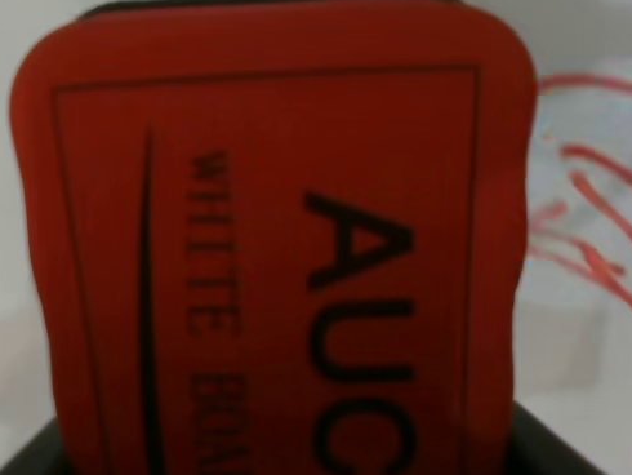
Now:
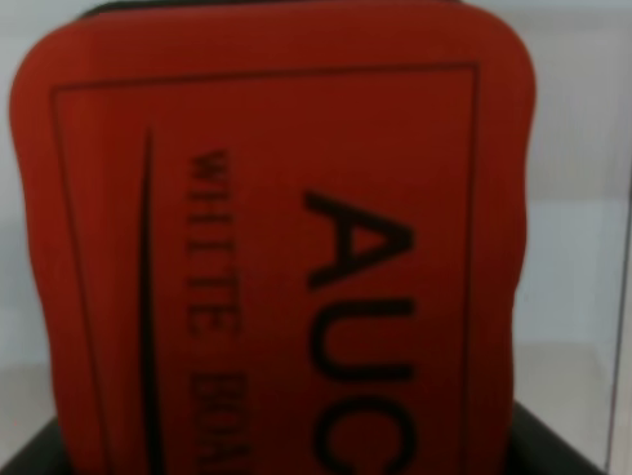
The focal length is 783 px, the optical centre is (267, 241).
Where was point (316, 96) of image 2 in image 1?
moved
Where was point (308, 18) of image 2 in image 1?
moved
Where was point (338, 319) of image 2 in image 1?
moved
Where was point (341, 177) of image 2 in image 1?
moved
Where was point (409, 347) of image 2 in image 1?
moved
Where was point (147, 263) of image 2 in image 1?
moved
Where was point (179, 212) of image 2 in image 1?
moved
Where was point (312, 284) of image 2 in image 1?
moved
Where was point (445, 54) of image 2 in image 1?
moved
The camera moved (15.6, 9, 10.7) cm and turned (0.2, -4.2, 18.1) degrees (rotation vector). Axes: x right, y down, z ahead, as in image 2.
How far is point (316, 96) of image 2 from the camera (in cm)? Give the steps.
In image 1: it moved, so can't triangulate
Estimated depth ≈ 8.6 cm
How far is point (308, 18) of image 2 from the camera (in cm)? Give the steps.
In image 1: it moved, so can't triangulate
Estimated depth ≈ 8.5 cm
